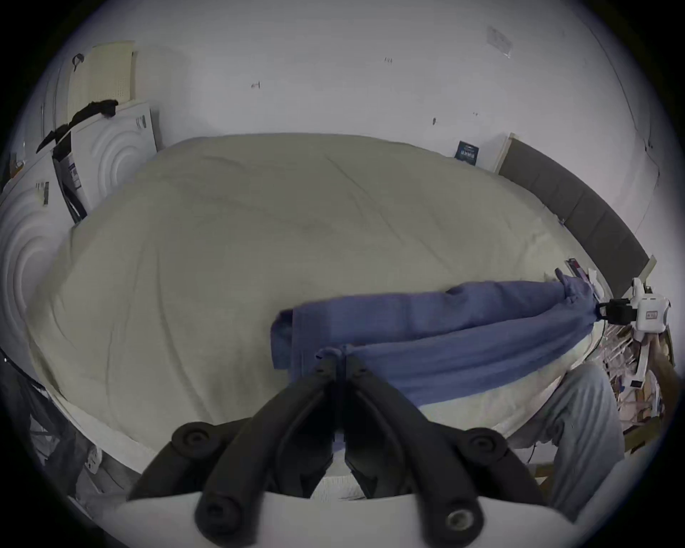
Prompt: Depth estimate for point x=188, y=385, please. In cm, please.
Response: About 12.8 cm from the camera.

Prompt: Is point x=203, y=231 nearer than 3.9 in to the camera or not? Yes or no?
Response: no

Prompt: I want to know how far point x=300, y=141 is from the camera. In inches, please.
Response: Looks like 25.5 in.

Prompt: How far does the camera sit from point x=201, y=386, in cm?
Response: Maybe 13.1 cm.

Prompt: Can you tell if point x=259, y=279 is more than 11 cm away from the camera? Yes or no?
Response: yes

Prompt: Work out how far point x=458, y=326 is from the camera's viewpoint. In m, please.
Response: Its depth is about 0.180 m.

